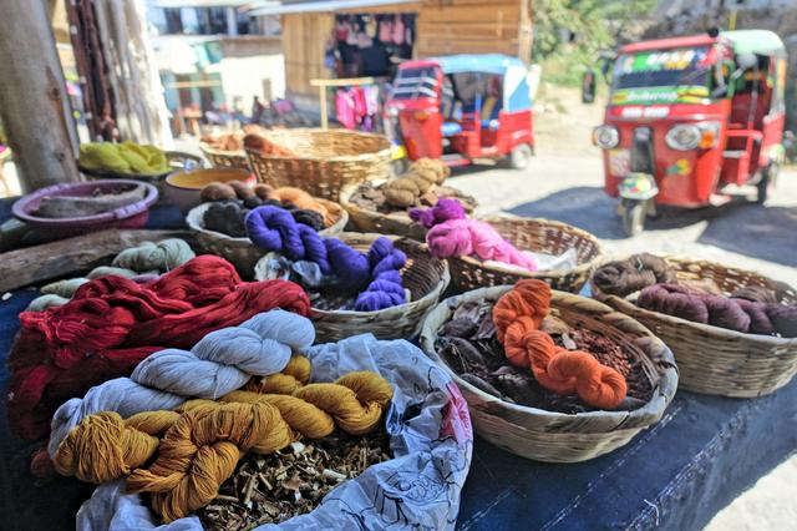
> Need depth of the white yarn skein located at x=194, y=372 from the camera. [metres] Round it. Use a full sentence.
Along the camera's viewing axis, the white yarn skein located at x=194, y=372 is 0.57 metres out.
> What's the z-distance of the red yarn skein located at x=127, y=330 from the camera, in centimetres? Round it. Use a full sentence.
From the lens, the red yarn skein located at x=127, y=330 is about 63 centimetres away.
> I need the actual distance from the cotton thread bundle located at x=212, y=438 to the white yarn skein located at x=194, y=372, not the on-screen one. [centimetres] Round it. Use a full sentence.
Between the cotton thread bundle located at x=212, y=438 and the white yarn skein located at x=194, y=372, the distance is 7 centimetres.
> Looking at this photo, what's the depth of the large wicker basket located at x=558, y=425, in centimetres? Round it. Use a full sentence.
The camera is separated from the large wicker basket located at x=558, y=425 by 59 centimetres.
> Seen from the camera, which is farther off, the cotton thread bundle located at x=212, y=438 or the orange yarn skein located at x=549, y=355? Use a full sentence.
Of the cotton thread bundle located at x=212, y=438 and the orange yarn skein located at x=549, y=355, the one farther from the camera is the orange yarn skein.
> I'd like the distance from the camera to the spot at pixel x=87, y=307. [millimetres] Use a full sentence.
The spot at pixel x=87, y=307 is at a depth of 635 millimetres.
